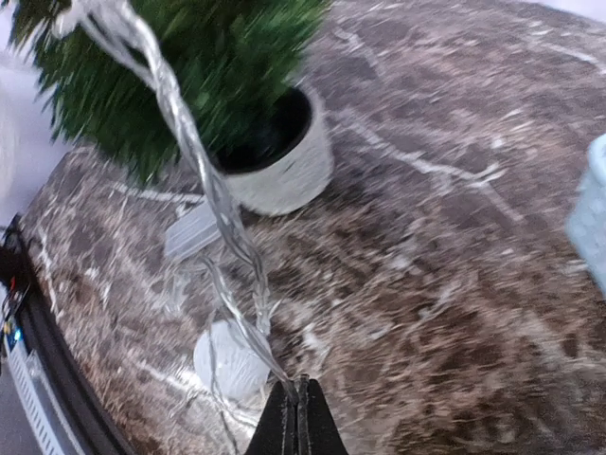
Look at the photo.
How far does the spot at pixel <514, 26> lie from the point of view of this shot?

The depth is 29.2 cm.

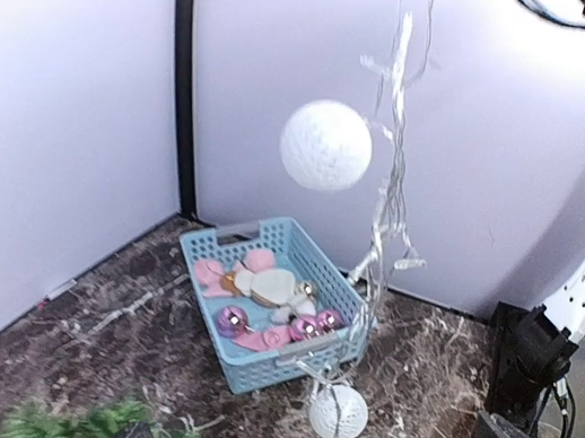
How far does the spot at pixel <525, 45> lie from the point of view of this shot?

The depth is 46.9 cm.

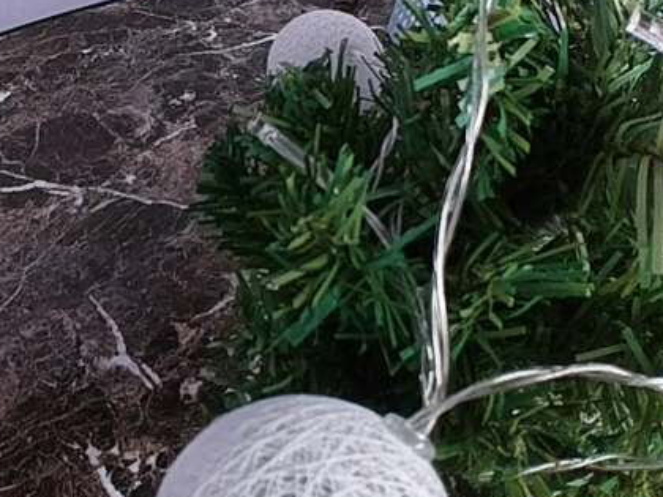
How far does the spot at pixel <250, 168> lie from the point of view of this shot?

The depth is 13.3 cm.

